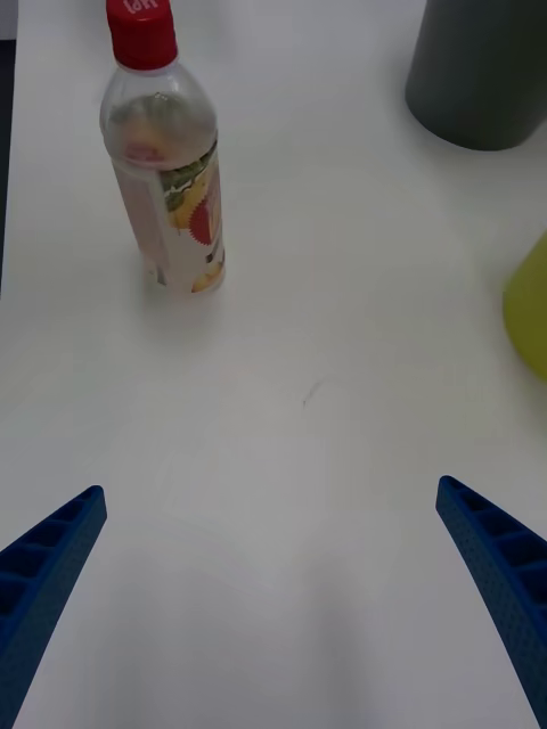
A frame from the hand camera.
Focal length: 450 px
Depth of the point at x=441, y=308 from the viewer? Tell me briefly.
Answer: Close to 391 mm.
Checking: how far is the point at x=30, y=525 from the bottle seen at x=166, y=158? Tell me briefly.
Answer: roughly 247 mm
The bottle seen at x=166, y=158 is it farther from camera than the point at x=108, y=512?
Answer: Nope
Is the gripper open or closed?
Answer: The gripper is open.
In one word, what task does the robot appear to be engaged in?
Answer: Grasping
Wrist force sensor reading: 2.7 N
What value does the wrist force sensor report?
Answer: The wrist force sensor reports 2.7 N.
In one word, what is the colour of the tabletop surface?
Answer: White
